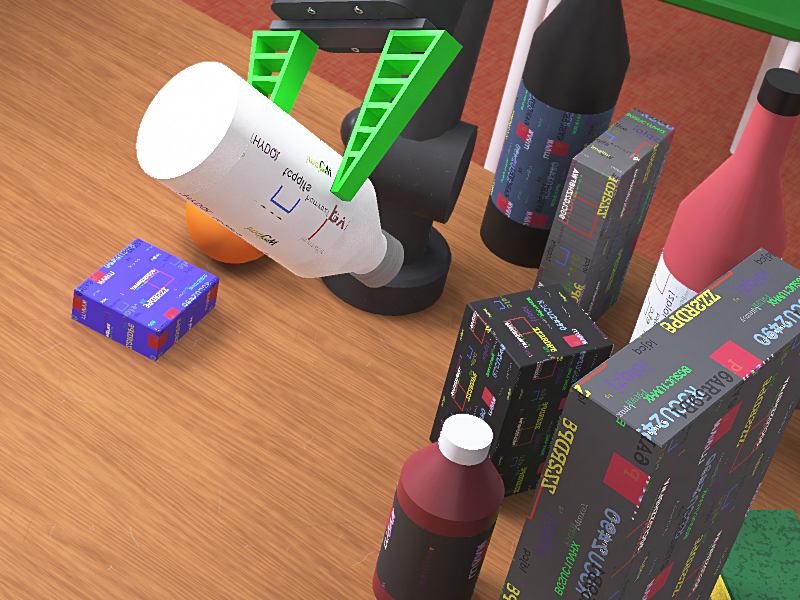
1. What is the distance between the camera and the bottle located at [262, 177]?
Approximately 0.829m.
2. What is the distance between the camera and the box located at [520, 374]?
Approximately 1.102m.
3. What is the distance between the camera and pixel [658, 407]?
Approximately 0.846m.
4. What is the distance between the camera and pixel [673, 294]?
Approximately 1.169m.
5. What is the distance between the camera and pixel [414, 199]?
Approximately 1.255m.
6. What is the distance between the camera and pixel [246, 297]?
Approximately 1.300m.
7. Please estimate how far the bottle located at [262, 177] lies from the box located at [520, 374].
Approximately 0.326m.
